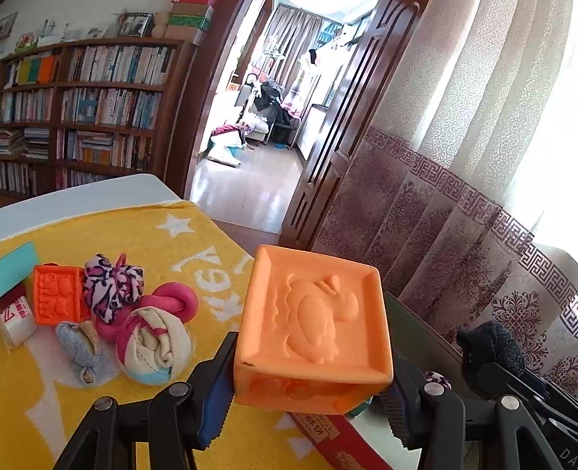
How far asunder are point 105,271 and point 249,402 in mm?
191

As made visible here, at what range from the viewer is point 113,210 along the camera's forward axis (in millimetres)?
388

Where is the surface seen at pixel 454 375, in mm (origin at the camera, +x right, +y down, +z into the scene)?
(194, 160, 241)

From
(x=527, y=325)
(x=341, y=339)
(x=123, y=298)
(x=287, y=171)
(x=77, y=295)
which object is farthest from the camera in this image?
(x=287, y=171)

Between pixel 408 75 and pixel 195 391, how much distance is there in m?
0.926

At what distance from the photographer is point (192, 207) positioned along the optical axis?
0.473 metres

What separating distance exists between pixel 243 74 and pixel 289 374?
15.019 feet

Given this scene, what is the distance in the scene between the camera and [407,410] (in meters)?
0.063

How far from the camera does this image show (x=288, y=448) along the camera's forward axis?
17.0 cm

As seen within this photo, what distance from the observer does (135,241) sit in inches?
13.79

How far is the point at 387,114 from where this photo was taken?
2.500ft

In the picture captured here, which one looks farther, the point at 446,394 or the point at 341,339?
the point at 341,339

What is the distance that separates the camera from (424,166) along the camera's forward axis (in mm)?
539

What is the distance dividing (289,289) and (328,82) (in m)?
4.634

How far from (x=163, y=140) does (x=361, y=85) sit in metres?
1.089

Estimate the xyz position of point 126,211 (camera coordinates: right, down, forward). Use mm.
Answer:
(-277, -46, 399)

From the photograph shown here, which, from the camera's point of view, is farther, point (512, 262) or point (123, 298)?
point (512, 262)

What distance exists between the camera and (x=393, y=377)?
7.8 centimetres

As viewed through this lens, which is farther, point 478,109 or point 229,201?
point 229,201

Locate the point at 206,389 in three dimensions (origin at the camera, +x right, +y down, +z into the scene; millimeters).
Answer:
(-27, 48, 72)

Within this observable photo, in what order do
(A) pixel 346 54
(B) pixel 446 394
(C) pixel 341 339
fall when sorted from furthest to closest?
(A) pixel 346 54
(C) pixel 341 339
(B) pixel 446 394

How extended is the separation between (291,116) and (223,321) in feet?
14.515

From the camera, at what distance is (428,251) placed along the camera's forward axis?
47.1 centimetres
